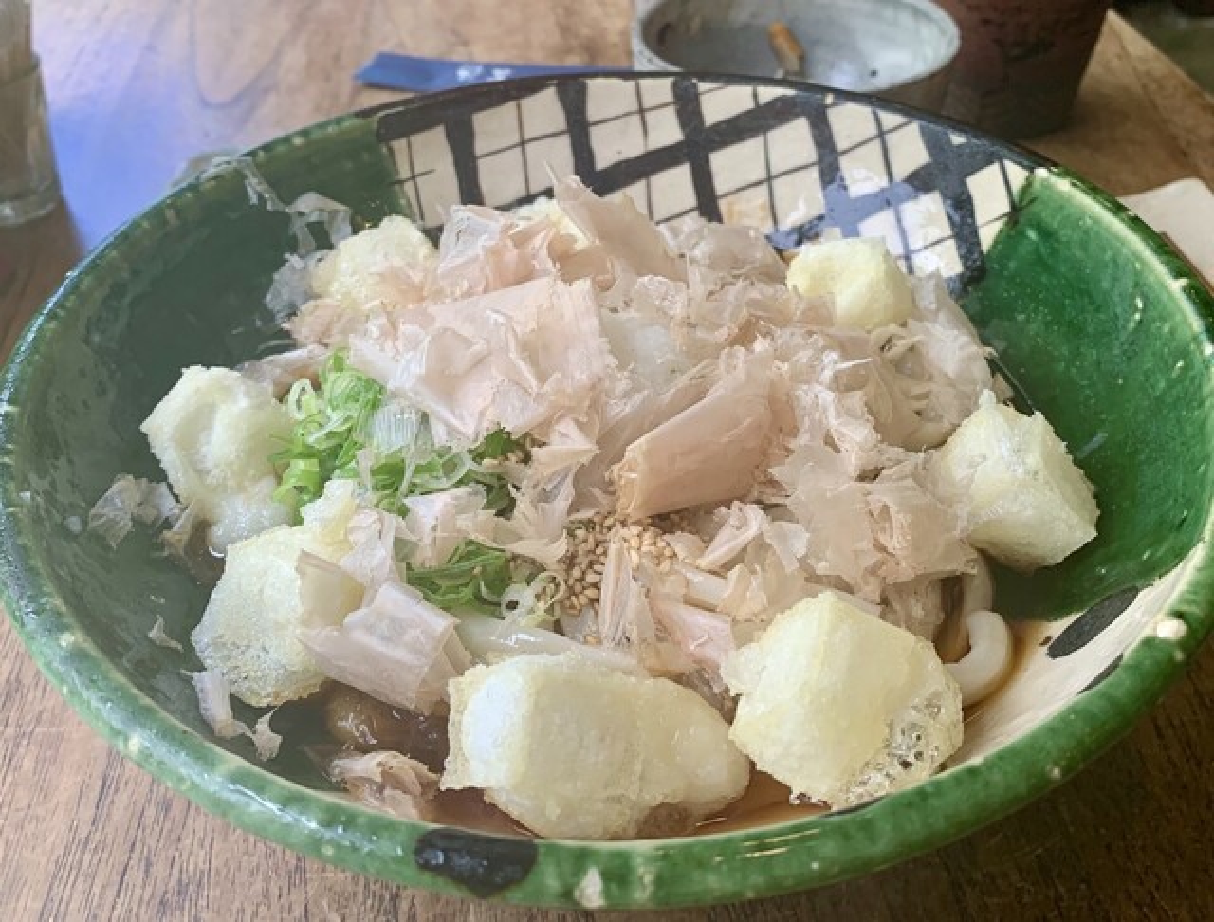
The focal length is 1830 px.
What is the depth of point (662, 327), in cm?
35.7
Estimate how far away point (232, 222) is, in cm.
40.6
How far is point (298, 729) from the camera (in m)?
0.33
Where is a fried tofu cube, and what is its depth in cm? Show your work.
Location: (587, 748)
Endpoints: (450, 725), (746, 771)
Size in the image = √((746 - 450)² + (771 - 725)²) = 300 px
Actual size ≈ 4.7 cm
Depth = focal length · actual size / size in the image = 1830 · 4.7 / 300 = 28.7 cm
